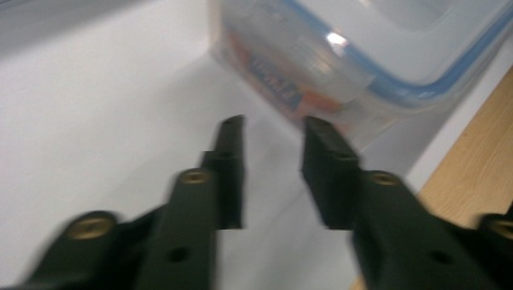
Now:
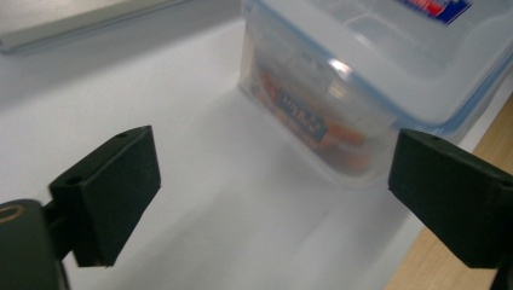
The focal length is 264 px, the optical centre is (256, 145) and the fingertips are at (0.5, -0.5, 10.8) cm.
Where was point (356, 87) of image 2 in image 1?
[324, 45]
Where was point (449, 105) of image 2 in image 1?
[442, 61]
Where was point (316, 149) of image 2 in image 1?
[292, 118]
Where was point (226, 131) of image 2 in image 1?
[194, 102]
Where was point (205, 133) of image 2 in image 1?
[169, 106]
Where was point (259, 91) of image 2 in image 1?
[229, 55]
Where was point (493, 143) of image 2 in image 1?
[498, 105]
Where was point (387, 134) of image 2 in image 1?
[365, 100]
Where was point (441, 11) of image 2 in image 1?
out of view
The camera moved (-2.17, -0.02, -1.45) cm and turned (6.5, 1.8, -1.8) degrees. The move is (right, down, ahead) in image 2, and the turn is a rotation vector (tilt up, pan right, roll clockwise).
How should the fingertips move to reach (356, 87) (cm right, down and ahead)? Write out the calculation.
Same point in image 1: (324, 45)
Lens distortion: small
With the camera's turn undone = (324, 45) rotated by (-6.5, -1.8, 1.8) degrees = (316, 81)
Shift in x = 316 - 356 = -40 px
Pixels from centre = 316 - 256 = 60 px
Depth = (focal length * move right - pixels from centre * move ahead) / shift = (264 * (-2.17) - 60 * (-1.45)) / (-40) = (-572.88 - (-87)) / (-40) = -485.88 / (-40) = 12.1 cm
Right of the camera = (x - centre x) * depth / focal length = (356 - 256) * 12.1 / 264 = 4.6 cm
Down from the camera = (y - centre y) * depth / focal length = (87 - 145) * 12.1 / 264 = -2.7 cm
Offset = (right, down, depth) - fingertips = (4.6, -2.7, 12.1) - (0.5, -0.5, 10.8) = (4.1, -2.2, 1.3) cm
Between the fingers? no
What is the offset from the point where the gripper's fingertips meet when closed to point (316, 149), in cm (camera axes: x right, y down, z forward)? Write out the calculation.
Same point in image 1: (292, 118)
Lens distortion: small
With the camera's turn undone = (292, 118) rotated by (-6.5, -1.8, 1.8) degrees = (284, 149)
Shift in x = 284 - 316 = -32 px
Pixels from centre = 284 - 256 = 28 px
Depth = (focal length * move right - pixels from centre * move ahead) / shift = (264 * (-2.17) - 28 * (-1.45)) / (-32) = (-572.88 - (-40.6)) / (-32) = -532.28 / (-32) = 16.6 cm
Right of the camera = (x - centre x) * depth / focal length = (316 - 256) * 16.6 / 264 = 3.8 cm
Down from the camera = (y - centre y) * depth / focal length = (149 - 145) * 16.6 / 264 = 0.3 cm
Offset = (right, down, depth) - fingertips = (3.8, 0.3, 16.6) - (0.5, -0.5, 10.8) = (3.3, 0.8, 5.8) cm
Between the fingers? no
